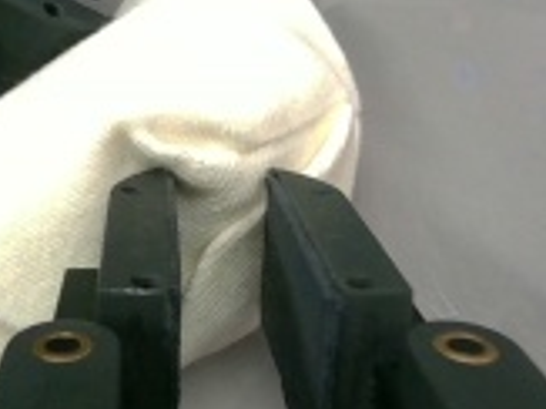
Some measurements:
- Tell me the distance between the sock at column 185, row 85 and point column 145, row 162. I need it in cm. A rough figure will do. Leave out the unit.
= 1
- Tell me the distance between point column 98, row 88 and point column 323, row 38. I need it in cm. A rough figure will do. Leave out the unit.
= 4
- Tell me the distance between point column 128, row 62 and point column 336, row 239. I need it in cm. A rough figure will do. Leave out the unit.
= 4
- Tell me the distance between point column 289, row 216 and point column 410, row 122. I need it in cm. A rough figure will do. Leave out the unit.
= 6
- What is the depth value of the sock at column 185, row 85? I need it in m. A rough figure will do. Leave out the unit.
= 0.09
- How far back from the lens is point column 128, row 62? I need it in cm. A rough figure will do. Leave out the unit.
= 9
